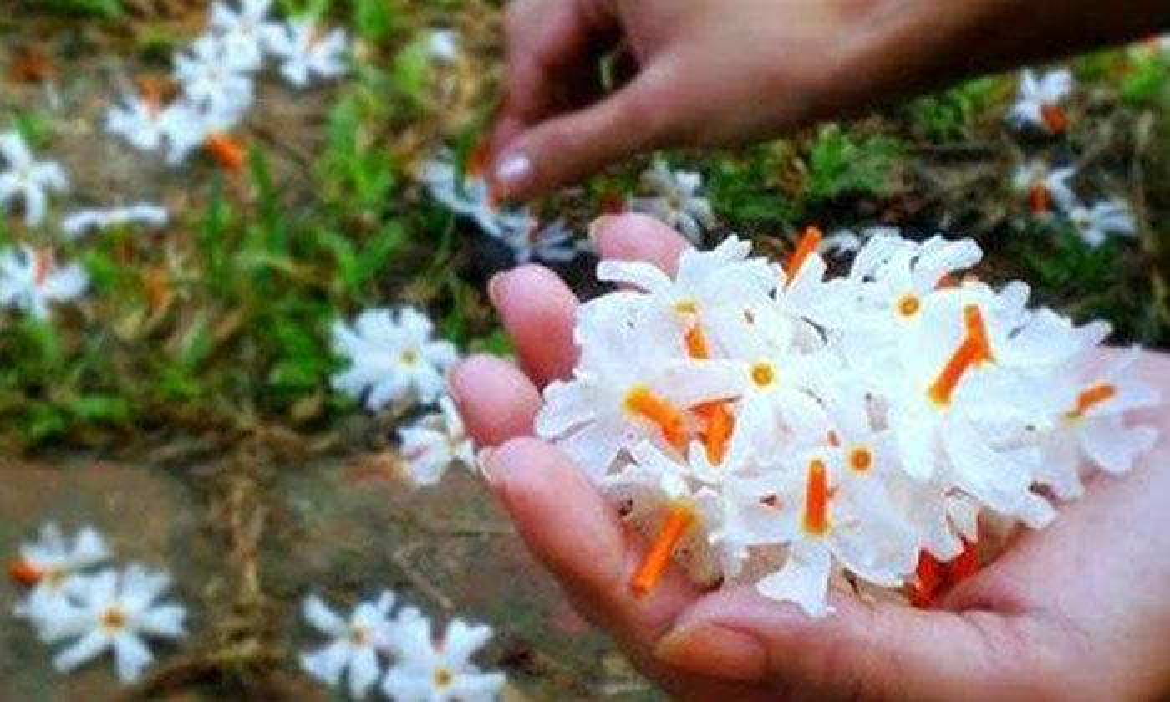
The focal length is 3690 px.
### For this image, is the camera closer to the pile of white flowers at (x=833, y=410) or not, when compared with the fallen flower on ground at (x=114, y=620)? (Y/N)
Y

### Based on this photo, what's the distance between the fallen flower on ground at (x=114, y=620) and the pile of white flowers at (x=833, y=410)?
29.1 cm

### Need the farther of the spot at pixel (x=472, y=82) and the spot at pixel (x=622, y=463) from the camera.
the spot at pixel (x=472, y=82)

